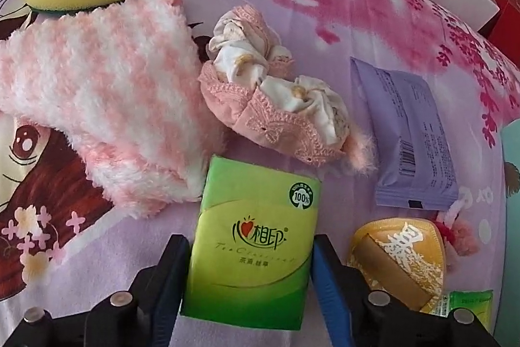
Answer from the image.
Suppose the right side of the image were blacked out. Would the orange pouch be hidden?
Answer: yes
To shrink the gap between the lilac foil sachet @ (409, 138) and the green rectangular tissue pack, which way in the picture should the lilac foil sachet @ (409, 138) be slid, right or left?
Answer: left
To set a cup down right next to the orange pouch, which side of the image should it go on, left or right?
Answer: right
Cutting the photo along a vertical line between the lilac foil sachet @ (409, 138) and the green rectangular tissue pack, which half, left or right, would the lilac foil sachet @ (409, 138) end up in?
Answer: right
